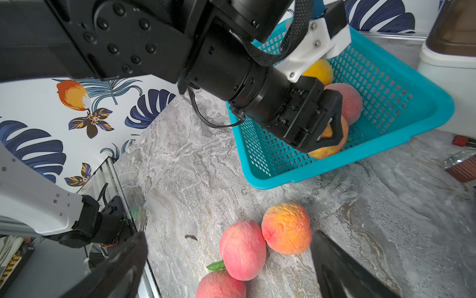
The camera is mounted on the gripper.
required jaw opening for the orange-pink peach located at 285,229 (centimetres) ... 7
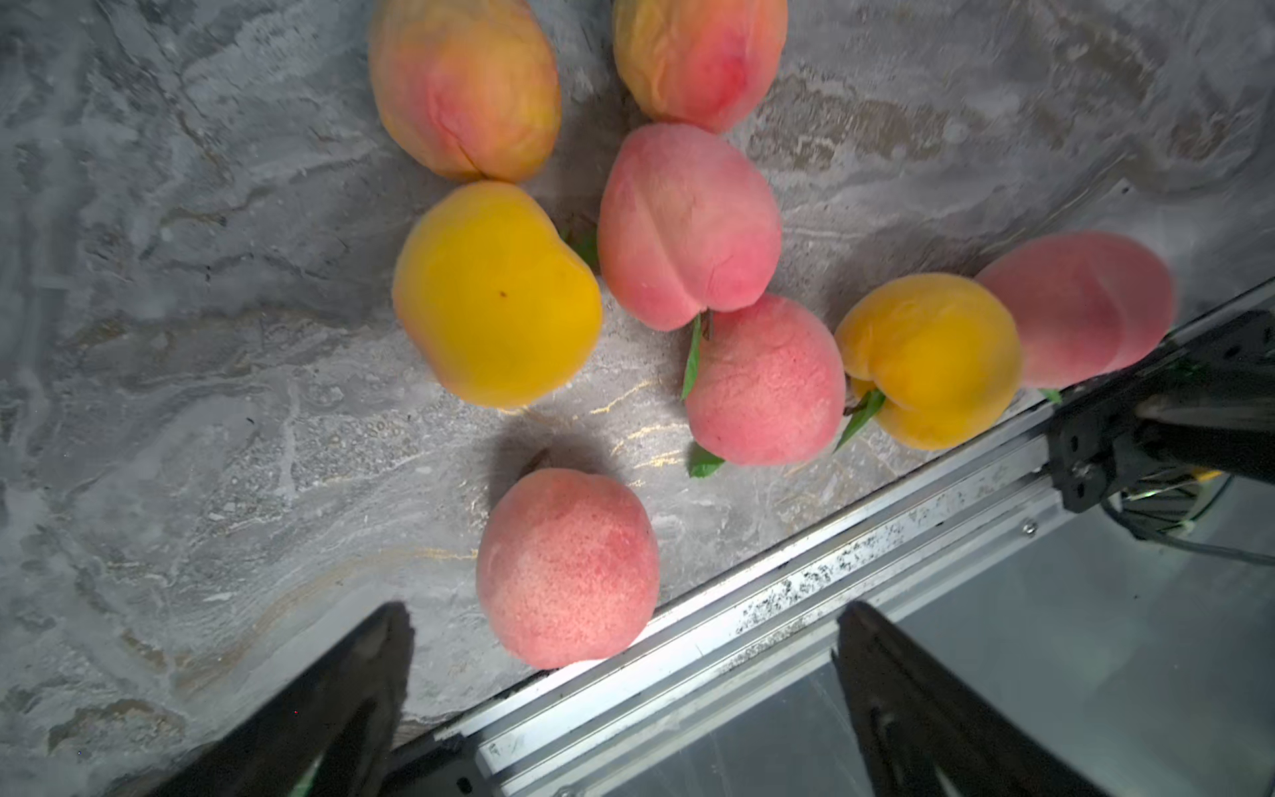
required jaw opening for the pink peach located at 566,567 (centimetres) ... 8
